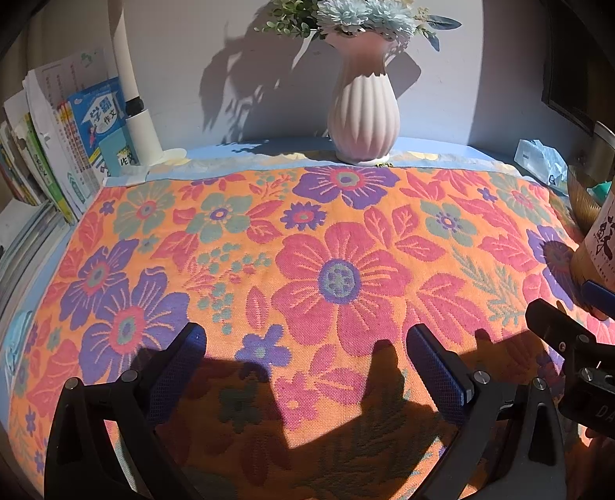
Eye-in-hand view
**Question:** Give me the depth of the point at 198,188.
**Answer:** 26.3cm

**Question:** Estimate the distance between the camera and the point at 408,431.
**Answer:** 9.0cm

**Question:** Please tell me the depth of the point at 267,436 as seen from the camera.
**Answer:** 9.4cm

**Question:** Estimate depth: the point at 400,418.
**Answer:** 9.6cm

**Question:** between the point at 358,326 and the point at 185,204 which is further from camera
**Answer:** The point at 185,204

